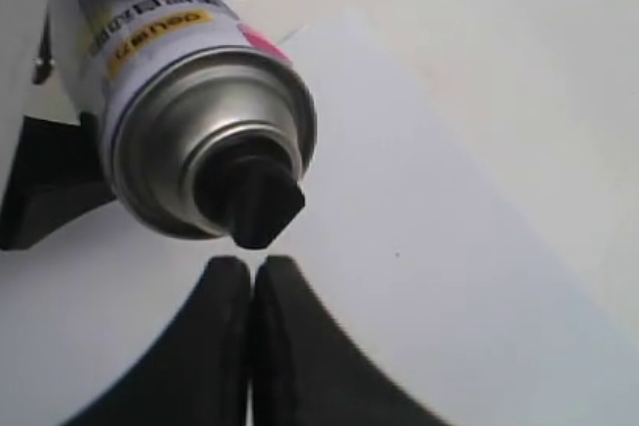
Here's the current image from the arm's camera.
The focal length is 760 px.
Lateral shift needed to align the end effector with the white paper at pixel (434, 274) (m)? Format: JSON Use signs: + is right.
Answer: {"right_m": 0.075}
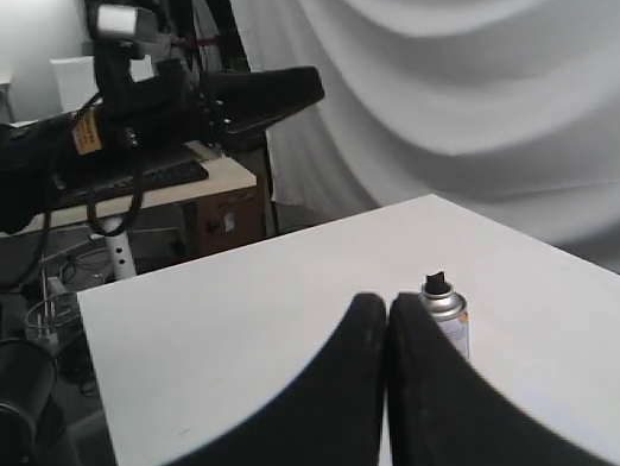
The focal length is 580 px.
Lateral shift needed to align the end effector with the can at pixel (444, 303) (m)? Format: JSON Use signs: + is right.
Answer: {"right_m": 0.064}
